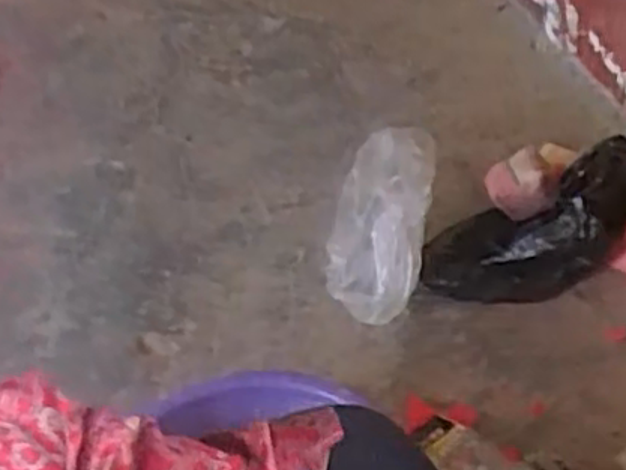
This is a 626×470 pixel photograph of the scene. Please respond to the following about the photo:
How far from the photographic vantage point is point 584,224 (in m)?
0.979

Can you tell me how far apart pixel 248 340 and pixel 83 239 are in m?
0.268

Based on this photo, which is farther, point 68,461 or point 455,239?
point 455,239

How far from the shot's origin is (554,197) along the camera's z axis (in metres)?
1.083

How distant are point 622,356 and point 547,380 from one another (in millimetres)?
87

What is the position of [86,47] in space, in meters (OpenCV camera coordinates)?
(-0.323, -0.272, 1.406)

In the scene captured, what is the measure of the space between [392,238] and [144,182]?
35.8 centimetres

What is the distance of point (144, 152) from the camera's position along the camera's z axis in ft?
4.108

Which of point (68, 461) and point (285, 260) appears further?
point (285, 260)

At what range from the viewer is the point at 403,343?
1.003 m

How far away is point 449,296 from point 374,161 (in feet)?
0.601

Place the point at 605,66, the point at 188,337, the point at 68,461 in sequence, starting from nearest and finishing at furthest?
the point at 68,461 < the point at 188,337 < the point at 605,66

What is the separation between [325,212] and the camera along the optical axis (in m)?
1.128

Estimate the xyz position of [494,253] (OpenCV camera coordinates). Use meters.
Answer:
(0.205, 0.020, 1.028)

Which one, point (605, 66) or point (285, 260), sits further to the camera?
point (605, 66)

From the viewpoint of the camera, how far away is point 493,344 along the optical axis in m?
0.988

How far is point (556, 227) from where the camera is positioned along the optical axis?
3.207 feet

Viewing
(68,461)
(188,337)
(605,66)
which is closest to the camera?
(68,461)

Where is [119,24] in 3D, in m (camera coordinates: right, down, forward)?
(-0.284, -0.314, 1.442)

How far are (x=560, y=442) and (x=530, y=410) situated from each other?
5.0 cm

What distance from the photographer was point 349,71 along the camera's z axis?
1355 mm

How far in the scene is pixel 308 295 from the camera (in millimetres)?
1061

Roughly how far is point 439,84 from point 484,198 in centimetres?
35.0
